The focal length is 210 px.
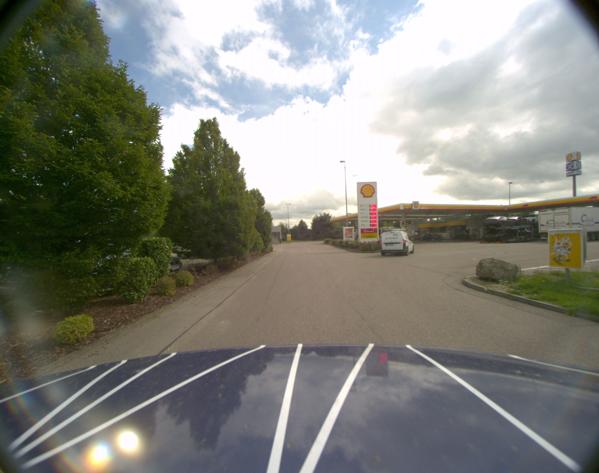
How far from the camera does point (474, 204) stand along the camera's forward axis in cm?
3338

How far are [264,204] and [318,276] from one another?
1224 centimetres

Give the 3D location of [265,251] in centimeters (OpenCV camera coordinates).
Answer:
(-317, 116, 1903)

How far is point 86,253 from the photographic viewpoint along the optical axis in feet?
12.2

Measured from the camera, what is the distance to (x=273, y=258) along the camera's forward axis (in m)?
16.3

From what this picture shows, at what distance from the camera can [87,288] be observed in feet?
11.3

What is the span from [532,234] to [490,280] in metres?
36.0

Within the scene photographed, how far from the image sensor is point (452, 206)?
31.9m

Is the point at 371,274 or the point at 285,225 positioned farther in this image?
the point at 285,225

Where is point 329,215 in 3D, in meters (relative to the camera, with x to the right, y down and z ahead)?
(9.70, -7.90, 71.83)

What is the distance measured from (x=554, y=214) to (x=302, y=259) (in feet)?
102

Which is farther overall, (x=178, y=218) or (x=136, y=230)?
(x=178, y=218)

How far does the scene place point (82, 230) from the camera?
2.99 meters

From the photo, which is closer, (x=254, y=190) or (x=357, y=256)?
(x=357, y=256)

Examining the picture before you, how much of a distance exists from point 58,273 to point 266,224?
1530 centimetres

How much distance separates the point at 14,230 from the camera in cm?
272

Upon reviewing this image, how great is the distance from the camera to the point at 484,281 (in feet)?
20.4

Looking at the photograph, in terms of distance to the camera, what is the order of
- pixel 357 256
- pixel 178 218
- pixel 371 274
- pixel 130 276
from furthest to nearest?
pixel 357 256
pixel 371 274
pixel 178 218
pixel 130 276

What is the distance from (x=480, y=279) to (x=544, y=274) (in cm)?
200

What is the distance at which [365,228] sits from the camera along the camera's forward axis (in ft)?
71.7

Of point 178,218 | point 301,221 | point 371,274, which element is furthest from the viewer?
point 301,221

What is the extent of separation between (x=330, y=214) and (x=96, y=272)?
71.6 m

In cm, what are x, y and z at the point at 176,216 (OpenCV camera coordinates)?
(-459, -84, 777)
